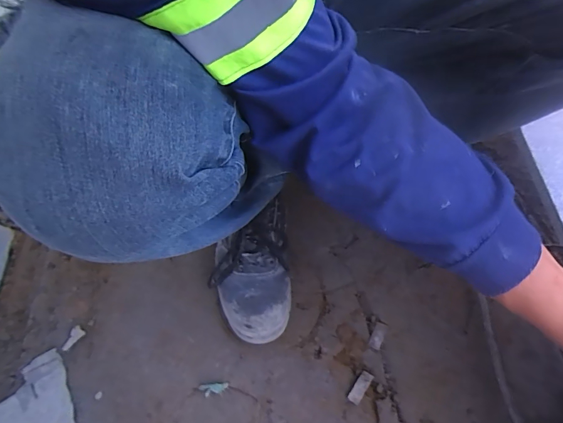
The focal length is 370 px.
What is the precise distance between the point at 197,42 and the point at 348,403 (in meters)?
0.510

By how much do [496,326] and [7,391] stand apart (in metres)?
0.724

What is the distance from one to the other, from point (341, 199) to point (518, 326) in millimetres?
462

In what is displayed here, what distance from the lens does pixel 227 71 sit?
212 mm

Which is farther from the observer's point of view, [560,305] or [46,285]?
[46,285]

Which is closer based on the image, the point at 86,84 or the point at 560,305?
the point at 86,84

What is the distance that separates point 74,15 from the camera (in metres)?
0.175

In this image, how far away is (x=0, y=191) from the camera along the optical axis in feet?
0.527

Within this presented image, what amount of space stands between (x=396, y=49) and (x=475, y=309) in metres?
0.414

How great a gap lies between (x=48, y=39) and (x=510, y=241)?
0.306m

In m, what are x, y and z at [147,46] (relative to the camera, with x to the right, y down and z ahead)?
(-0.064, -0.078, 0.176)

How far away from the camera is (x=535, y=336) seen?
1.873 feet

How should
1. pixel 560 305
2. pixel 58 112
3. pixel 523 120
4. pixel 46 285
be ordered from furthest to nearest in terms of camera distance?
1. pixel 46 285
2. pixel 523 120
3. pixel 560 305
4. pixel 58 112

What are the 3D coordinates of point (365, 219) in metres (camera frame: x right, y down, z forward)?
(0.067, 0.006, 0.295)

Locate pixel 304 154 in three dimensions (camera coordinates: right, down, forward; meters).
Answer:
(0.017, -0.043, 0.276)

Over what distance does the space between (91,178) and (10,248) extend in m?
0.588

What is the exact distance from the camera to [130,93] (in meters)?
0.159

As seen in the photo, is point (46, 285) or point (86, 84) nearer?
point (86, 84)

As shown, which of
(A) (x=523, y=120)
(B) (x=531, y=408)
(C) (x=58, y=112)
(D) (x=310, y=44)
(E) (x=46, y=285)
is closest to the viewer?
(C) (x=58, y=112)

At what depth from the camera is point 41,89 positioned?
150 mm

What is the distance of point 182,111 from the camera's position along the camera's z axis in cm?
17.5

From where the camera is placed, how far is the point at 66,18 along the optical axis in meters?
0.171

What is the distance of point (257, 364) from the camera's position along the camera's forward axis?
1.821 feet
